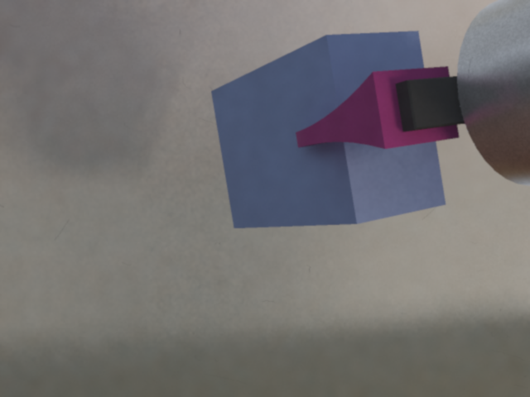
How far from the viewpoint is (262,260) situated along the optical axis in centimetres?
59.6

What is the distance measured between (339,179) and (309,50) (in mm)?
56

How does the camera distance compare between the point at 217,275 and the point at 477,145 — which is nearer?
the point at 477,145

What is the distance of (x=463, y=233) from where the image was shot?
607mm

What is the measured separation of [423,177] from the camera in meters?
0.284

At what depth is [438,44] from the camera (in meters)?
0.477

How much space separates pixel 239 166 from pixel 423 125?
0.162 m

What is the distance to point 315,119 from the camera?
27.9 centimetres

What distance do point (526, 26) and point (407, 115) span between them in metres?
0.041

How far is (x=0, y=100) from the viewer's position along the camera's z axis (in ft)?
1.512

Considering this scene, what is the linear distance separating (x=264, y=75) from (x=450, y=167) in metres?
0.291

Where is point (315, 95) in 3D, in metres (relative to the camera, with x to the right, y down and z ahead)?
(0.021, -0.043, 0.277)

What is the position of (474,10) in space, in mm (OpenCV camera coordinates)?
(148, -133, 463)

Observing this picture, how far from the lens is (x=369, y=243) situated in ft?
1.967

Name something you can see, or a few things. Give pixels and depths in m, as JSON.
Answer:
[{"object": "block", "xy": [325, 169], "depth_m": 0.279}]

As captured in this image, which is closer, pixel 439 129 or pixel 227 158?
pixel 439 129

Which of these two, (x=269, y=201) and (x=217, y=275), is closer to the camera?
(x=269, y=201)

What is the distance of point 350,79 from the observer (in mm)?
268
